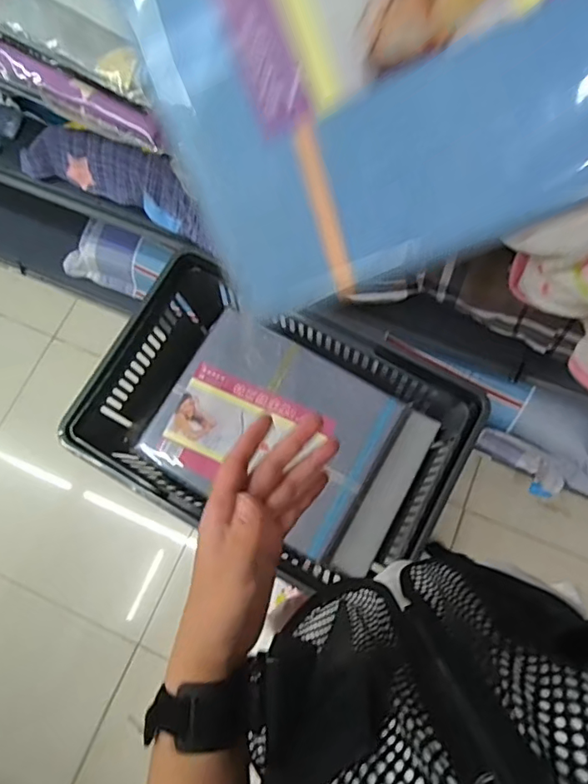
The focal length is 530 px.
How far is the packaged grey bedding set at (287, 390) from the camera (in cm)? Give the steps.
Endpoints: (178, 378), (400, 507)
True size ≈ 35.5 cm
Size in the image = √((400 - 178)² + (507 - 378)²) = 257 px
Distance from the camera = focal length · true size / size in the image = 530 · 35.5 / 257 = 73.2 cm
